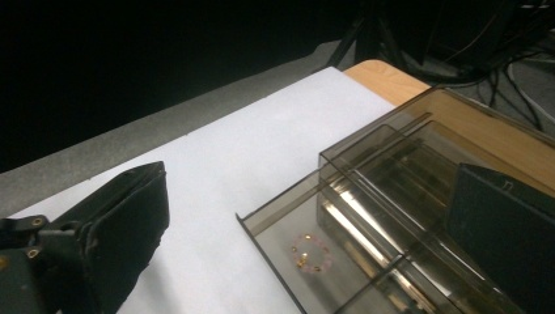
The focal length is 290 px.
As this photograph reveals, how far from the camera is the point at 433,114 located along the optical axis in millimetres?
261

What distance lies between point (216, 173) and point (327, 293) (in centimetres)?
18.5

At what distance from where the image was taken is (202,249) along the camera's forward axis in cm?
27.1

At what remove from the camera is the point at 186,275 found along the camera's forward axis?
256 mm

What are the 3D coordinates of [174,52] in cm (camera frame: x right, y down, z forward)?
(-44.4, -45.1, 123.2)

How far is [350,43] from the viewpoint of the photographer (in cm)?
136.3

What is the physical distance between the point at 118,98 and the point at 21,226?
1225 millimetres

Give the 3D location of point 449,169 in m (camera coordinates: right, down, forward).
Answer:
(0.157, 0.012, 0.258)

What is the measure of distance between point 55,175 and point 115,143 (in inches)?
10.78

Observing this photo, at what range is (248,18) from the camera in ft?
4.22

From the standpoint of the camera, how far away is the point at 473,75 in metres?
1.41

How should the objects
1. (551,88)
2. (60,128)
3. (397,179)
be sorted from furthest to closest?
(551,88) → (60,128) → (397,179)

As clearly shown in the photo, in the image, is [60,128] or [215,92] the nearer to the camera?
[60,128]

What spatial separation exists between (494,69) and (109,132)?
1.91 metres

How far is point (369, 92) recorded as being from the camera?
410 millimetres

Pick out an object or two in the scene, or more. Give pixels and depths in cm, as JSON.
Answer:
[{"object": "open drawer", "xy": [275, 226], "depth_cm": 21.0}]

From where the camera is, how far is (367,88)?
0.42m

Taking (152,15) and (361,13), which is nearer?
(152,15)
